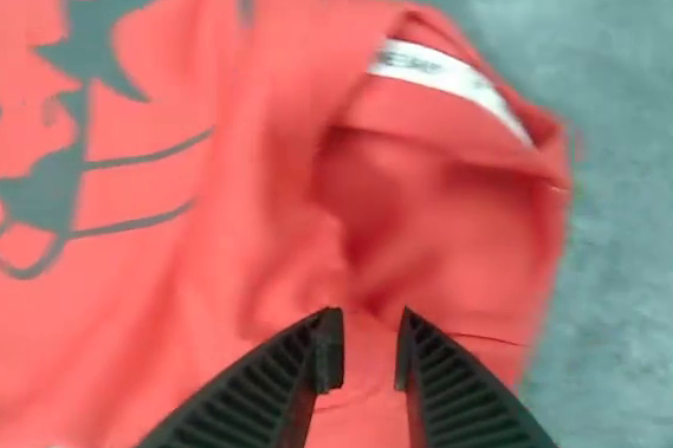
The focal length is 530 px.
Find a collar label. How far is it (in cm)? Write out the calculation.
Position in the image: (444, 72)
Endpoints: (380, 50), (511, 110)
Span in pixels = √((511 − 380)² + (110 − 50)²) = 144 px
Actual span ≈ 4.2 cm
Depth = focal length × actual span / span in pixels = 530 × 4.2 / 144 = 15.5 cm
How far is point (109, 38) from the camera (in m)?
0.16
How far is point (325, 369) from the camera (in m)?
0.12
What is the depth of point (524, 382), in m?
0.19
